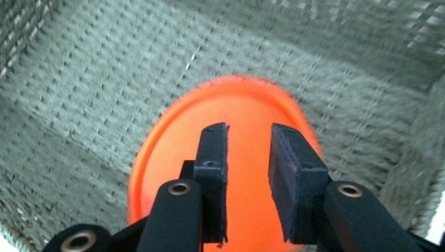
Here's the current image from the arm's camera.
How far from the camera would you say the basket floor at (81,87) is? Somewhere near 26.9cm.
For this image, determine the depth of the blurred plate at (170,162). The camera is 20.6cm from the blurred plate at (170,162).
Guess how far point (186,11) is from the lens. Its depth is about 26.7cm.
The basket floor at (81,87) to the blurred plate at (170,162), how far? Roughly 13.5cm in a straight line.
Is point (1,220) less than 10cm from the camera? no
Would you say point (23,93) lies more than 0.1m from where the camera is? yes
